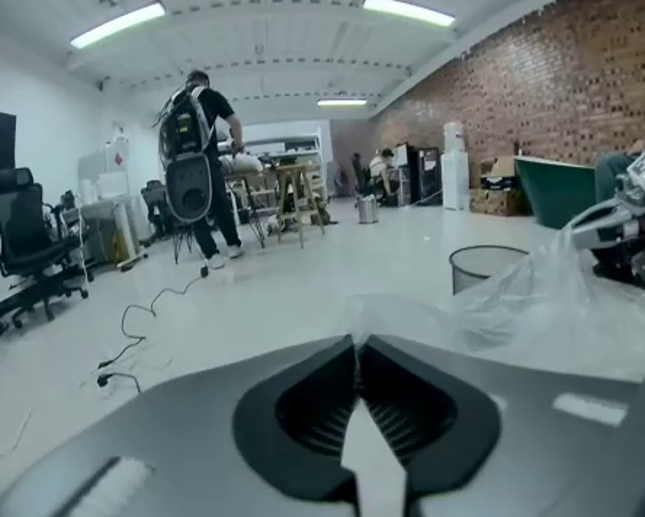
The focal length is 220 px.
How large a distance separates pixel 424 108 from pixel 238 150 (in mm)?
3568

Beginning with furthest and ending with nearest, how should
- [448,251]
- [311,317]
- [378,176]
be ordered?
[378,176]
[448,251]
[311,317]

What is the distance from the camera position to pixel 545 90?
1.195 m

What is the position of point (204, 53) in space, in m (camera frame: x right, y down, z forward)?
(-2.038, -3.112, 2.462)

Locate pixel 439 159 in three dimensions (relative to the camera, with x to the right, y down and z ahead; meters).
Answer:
(1.952, -1.685, 3.131)

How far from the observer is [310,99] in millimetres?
4736

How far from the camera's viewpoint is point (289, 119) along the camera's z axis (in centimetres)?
509.0

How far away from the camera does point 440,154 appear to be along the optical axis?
3156 millimetres

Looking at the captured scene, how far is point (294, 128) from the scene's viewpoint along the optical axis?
18.601 feet

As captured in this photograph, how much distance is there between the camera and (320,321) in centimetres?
84.5

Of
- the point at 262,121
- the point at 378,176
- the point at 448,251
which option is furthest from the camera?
the point at 262,121

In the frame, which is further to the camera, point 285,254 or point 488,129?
point 488,129

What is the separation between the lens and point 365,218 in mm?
2621

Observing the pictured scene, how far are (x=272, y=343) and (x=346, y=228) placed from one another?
1.905m

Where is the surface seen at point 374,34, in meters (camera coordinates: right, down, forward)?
(0.649, -3.469, 2.321)

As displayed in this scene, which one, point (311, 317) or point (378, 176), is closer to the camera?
point (311, 317)

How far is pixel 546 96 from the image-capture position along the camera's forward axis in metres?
1.210

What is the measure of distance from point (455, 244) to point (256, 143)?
205.26 inches

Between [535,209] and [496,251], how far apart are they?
173.4 centimetres

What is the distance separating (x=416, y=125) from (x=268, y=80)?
3250 mm

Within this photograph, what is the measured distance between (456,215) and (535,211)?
97.6 cm

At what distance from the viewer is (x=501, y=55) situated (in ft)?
4.871

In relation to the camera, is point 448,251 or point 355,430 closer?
point 355,430
